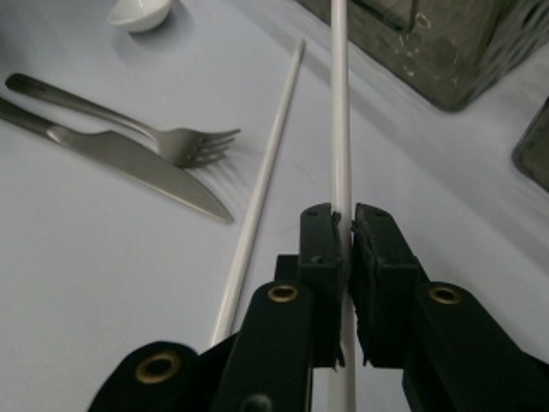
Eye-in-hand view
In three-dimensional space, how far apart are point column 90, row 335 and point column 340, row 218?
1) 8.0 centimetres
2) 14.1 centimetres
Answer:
2
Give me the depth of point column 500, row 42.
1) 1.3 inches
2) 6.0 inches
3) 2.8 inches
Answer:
2
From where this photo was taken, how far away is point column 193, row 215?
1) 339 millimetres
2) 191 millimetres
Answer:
2
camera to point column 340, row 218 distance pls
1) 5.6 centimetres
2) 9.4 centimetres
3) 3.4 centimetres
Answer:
2
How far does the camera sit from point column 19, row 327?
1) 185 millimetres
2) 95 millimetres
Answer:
1
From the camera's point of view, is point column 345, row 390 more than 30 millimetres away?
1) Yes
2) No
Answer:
1
